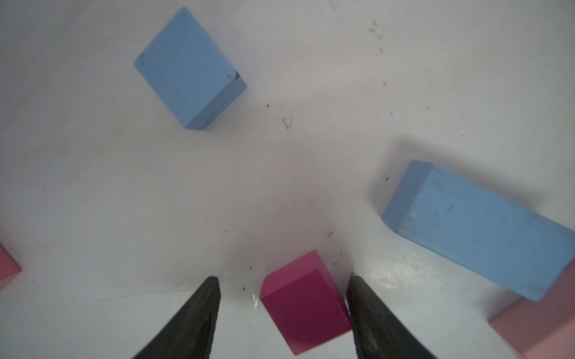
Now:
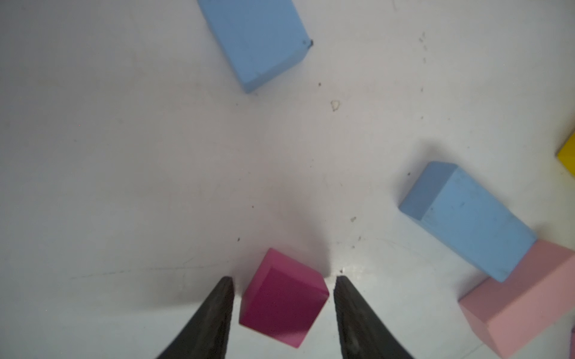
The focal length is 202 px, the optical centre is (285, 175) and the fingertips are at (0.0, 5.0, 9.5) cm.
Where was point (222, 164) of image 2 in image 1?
[193, 197]
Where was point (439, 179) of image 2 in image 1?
[416, 182]
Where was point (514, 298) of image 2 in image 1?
[563, 321]
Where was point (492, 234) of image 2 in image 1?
[506, 242]
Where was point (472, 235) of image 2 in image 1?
[474, 245]
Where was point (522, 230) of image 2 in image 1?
[556, 233]
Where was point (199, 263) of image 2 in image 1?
[191, 286]
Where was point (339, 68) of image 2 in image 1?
[284, 85]
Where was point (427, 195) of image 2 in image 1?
[404, 202]
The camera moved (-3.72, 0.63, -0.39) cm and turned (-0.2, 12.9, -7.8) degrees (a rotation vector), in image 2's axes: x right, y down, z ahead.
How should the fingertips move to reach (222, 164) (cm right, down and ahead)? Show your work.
In image 1: (193, 197)
Lens distortion: small
Corrected for the turn = (193, 197) rotated by (0.2, -12.9, 7.8) degrees = (128, 182)
Shift in x = 128 - 222 = -94 px
Pixels from centre = 128 - 285 = -157 px
Depth = (focal length · move right - pixels from centre · move ahead) / shift = (202 · (-3.72) - (-157) · (-0.39)) / (-94) = (-751.44 - 61.23) / (-94) = -812.67 / (-94) = 8.6 cm
Right of the camera = (x - centre x) · depth / focal length = (222 - 285) · 8.6 / 202 = -2.7 cm
Down from the camera = (y - centre y) · depth / focal length = (164 - 175) · 8.6 / 202 = -0.5 cm
From the fingertips = (right, down, depth) - fingertips = (-2.7, -0.5, 8.6) - (0.0, 5.0, 9.5) = (-2.7, -5.5, -0.9) cm
If I closed now, would that point be between the fingertips? no
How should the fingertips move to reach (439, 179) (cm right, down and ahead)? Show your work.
In image 1: (416, 182)
Lens distortion: small
Corrected for the turn = (416, 182) rotated by (0.2, -12.9, 7.8) degrees = (357, 194)
Shift in x = 357 - 439 = -82 px
Pixels from centre = 357 - 285 = 72 px
Depth = (focal length · move right - pixels from centre · move ahead) / shift = (202 · (-3.72) - 72 · (-0.39)) / (-82) = (-751.44 - (-28.08)) / (-82) = -723.36 / (-82) = 8.8 cm
Right of the camera = (x - centre x) · depth / focal length = (439 - 285) · 8.8 / 202 = 6.7 cm
Down from the camera = (y - centre y) · depth / focal length = (179 - 175) · 8.8 / 202 = 0.2 cm
From the fingertips = (right, down, depth) - fingertips = (6.7, 0.2, 8.8) - (0.0, 5.0, 9.5) = (6.7, -4.8, -0.7) cm
If I closed now, would that point be between the fingertips? no
